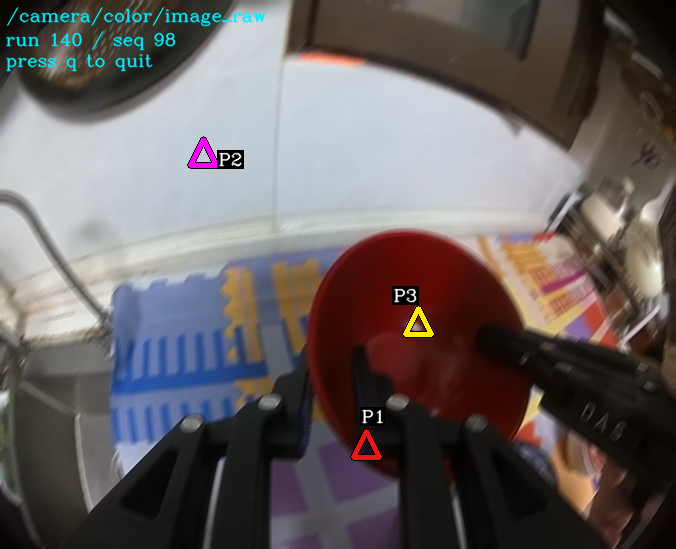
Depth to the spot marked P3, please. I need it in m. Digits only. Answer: 0.142
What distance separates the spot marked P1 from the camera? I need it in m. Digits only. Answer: 0.063
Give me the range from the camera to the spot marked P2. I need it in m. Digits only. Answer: 0.193
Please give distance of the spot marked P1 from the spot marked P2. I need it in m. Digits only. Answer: 0.248
